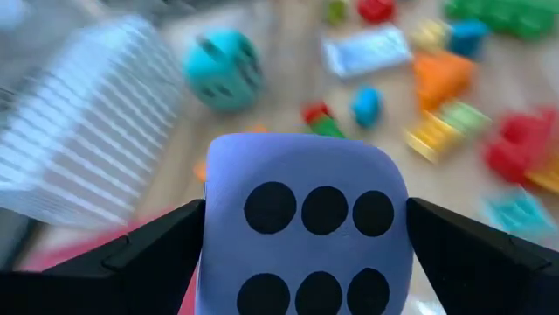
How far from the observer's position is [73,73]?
44.8 centimetres

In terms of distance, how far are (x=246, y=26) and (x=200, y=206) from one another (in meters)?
0.54

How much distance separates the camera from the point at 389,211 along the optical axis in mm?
105

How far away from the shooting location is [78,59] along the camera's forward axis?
0.45 metres

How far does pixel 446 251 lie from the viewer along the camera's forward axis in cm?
8.3

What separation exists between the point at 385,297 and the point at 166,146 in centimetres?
40.2

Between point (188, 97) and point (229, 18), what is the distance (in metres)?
0.23

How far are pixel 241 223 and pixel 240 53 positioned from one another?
1.048 feet

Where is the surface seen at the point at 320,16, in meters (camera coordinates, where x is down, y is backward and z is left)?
(-0.251, -0.491, -0.068)

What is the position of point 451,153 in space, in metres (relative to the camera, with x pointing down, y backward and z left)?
(-0.007, -0.277, -0.167)

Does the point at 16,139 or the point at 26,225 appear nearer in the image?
the point at 16,139

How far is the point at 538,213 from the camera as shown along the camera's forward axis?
0.683 ft

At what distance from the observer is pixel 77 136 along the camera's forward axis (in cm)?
31.4

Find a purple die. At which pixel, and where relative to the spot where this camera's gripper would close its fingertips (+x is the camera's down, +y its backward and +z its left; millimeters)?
[305, 218], offset (2, 7, 2)

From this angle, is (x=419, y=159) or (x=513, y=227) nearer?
(x=513, y=227)

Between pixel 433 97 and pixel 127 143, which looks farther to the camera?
pixel 127 143

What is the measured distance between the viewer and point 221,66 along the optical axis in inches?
14.12

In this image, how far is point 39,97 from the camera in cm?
40.4
